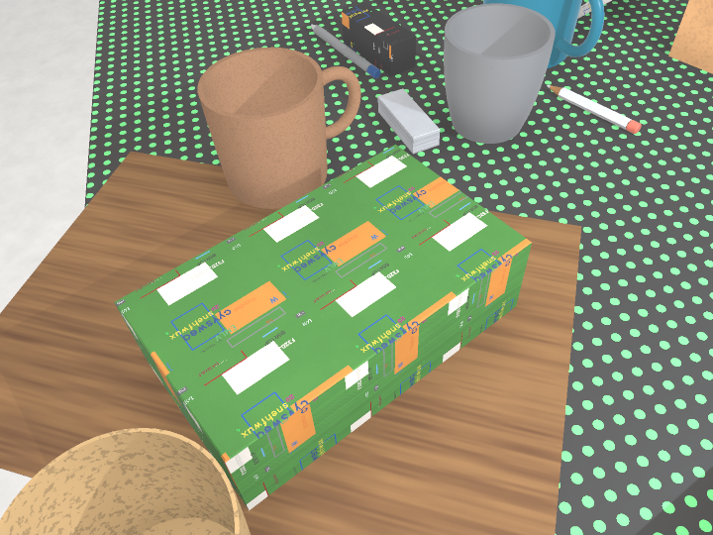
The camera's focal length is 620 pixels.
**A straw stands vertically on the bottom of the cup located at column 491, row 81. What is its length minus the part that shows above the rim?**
About 8.3 centimeters

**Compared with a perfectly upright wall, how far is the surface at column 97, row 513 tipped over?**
About 4°

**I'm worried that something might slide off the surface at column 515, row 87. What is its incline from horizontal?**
About 86°

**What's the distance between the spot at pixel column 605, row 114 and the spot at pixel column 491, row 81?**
About 13.0 centimeters

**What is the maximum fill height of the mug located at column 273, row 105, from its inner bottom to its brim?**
About 7.9 centimeters

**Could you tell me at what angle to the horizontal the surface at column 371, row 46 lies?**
About 90°

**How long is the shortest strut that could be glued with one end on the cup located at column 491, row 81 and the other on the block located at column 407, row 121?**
About 1.8 centimeters

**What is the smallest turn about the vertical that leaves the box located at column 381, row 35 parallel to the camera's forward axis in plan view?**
About 31°

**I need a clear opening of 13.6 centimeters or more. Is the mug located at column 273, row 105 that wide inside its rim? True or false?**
False

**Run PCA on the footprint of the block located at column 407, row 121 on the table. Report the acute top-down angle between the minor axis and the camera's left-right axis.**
About 22°

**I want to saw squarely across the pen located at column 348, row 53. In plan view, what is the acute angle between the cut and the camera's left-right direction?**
About 32°

